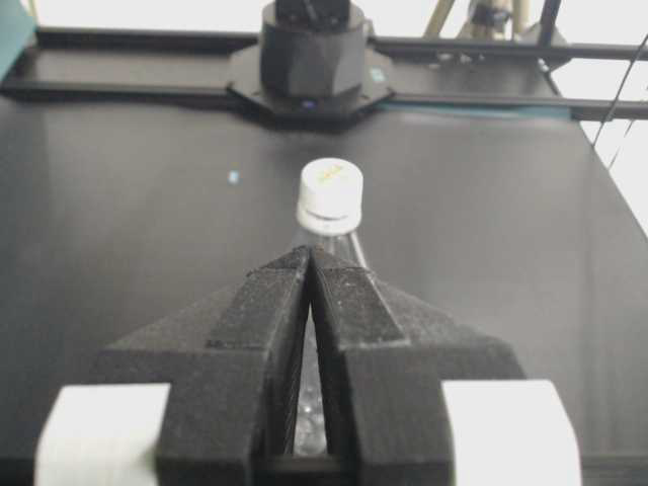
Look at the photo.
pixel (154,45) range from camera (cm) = 76.9
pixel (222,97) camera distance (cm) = 66.7
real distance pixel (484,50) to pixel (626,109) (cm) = 18.2
